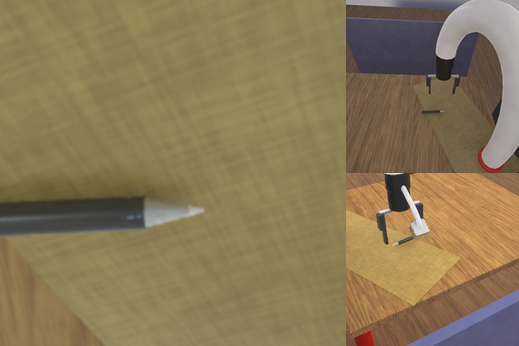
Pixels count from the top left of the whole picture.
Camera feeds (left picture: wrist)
* **camera depth of the marker at 53,216 (cm):** 21.5
* **camera depth of point 21,287 (cm):** 26.9
* **camera depth of point 260,345 (cm):** 30.4
* **camera depth of point 120,56 (cm):** 17.8
* **camera depth of point 162,53 (cm):** 17.8
